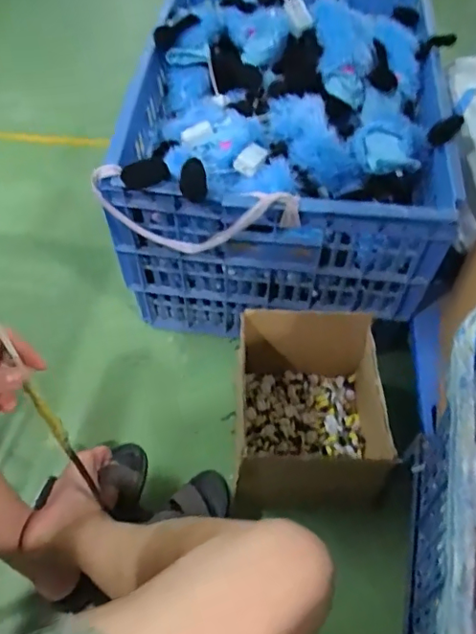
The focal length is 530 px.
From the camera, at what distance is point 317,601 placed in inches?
17.50

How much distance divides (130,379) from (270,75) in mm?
761

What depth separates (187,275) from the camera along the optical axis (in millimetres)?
1091

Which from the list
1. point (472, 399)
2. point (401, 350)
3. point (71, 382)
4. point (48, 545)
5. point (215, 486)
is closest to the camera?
point (472, 399)

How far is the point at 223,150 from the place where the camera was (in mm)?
1034

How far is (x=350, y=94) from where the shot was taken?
115.9 centimetres

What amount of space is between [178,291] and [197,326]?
0.484 ft

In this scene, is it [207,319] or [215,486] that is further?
[207,319]

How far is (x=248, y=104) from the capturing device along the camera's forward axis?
1163mm

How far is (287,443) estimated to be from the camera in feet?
3.407

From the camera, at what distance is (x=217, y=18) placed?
1.173 metres

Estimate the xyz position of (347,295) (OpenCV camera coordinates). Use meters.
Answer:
(0.224, -0.045, 1.079)

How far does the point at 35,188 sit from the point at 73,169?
115mm

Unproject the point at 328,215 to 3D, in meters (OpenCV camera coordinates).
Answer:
(0.155, -0.175, 0.895)

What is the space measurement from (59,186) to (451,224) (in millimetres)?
1095

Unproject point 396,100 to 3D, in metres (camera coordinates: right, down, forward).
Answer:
(0.352, -0.481, 1.150)

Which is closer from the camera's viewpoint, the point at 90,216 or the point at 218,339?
the point at 218,339

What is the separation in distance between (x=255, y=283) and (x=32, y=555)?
60.4 centimetres

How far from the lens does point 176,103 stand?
116.0cm

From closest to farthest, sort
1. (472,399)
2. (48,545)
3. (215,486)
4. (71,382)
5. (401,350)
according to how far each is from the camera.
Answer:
(472,399) < (48,545) < (215,486) < (71,382) < (401,350)

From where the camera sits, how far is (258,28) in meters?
1.170

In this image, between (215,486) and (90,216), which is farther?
(90,216)

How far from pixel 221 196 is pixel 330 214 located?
185mm
